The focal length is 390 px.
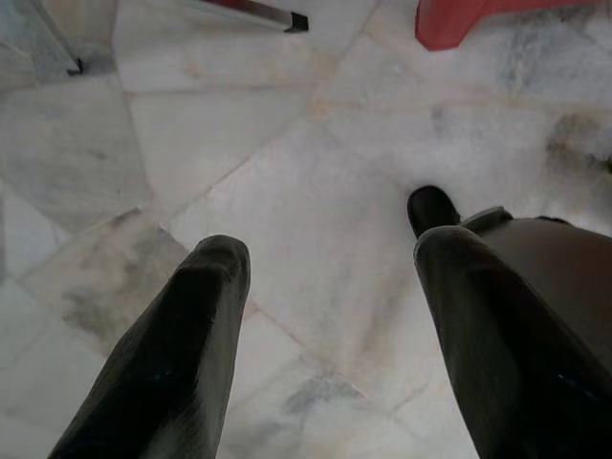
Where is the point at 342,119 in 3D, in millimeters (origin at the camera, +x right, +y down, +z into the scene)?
(49, -177, 617)

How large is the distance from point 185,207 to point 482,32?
54.8cm

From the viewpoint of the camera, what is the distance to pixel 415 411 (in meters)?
0.68

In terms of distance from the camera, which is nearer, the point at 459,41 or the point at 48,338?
the point at 459,41

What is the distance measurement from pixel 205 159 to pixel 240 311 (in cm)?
60.8

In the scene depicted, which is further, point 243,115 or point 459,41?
point 243,115

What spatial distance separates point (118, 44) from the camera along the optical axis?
65.4 centimetres

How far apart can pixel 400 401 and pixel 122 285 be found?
55.6 centimetres

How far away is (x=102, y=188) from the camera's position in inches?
27.88

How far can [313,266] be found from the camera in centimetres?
66.7

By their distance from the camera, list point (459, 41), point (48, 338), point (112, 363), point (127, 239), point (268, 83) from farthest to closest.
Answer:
1. point (48, 338)
2. point (127, 239)
3. point (268, 83)
4. point (459, 41)
5. point (112, 363)

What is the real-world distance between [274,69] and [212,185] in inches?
8.62

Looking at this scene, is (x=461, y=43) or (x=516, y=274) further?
(x=461, y=43)

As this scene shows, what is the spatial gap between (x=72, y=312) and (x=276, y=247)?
1.493 feet

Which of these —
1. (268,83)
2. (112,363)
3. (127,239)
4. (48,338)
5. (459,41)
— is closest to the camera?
(112,363)

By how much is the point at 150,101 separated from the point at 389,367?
0.62 m

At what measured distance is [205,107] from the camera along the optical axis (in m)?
0.65

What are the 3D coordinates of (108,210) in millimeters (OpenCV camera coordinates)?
(-377, -36, 714)

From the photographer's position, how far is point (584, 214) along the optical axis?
1.939 ft

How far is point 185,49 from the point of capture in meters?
0.64

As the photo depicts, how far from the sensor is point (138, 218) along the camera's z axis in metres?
0.71

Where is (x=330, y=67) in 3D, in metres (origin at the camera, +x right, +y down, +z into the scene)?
(0.028, -0.255, 0.606)

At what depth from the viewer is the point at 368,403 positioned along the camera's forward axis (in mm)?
696
